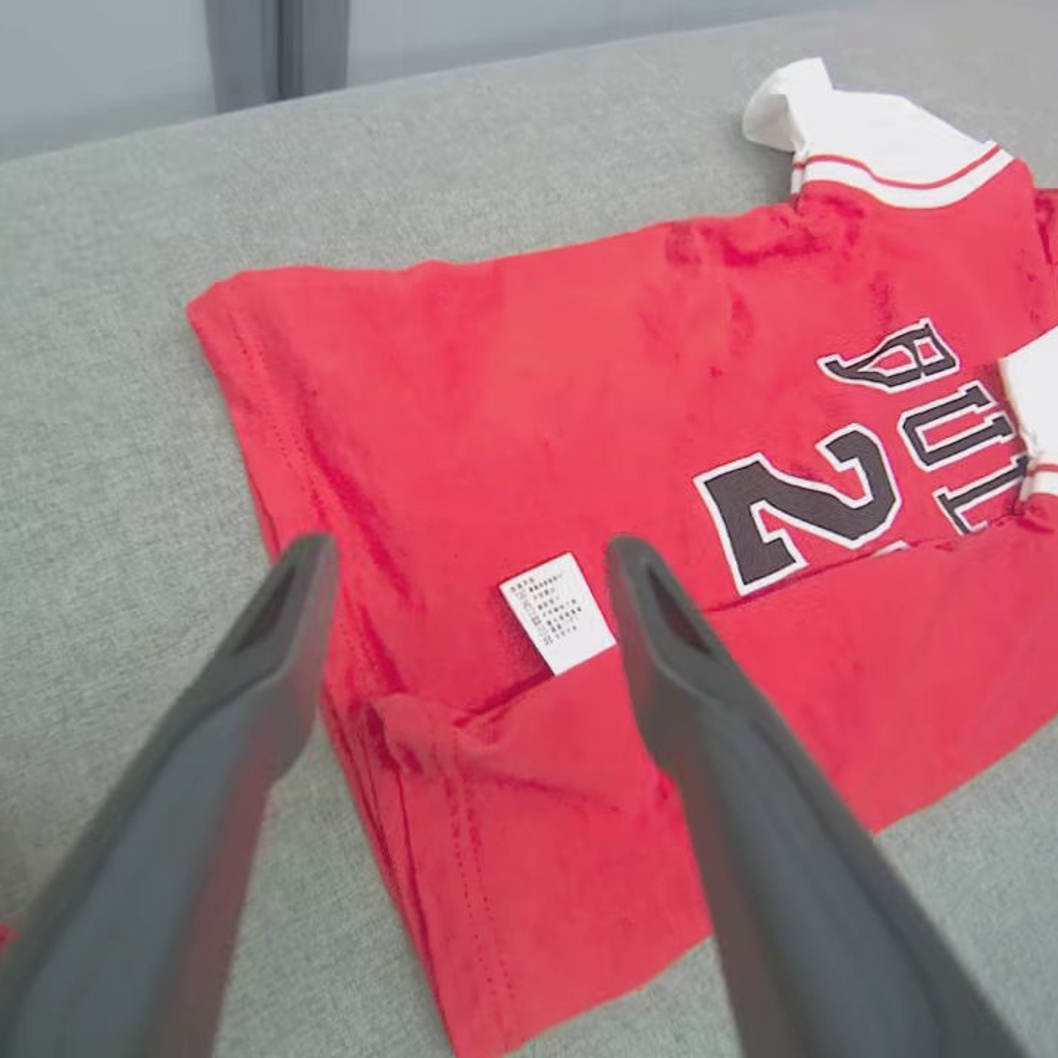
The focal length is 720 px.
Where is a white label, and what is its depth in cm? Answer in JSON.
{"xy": [556, 612], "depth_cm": 22.6}
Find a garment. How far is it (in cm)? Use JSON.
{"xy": [585, 410], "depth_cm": 26.5}
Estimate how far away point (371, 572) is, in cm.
22.4
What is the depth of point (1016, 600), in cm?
26.7
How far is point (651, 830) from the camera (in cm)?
21.4
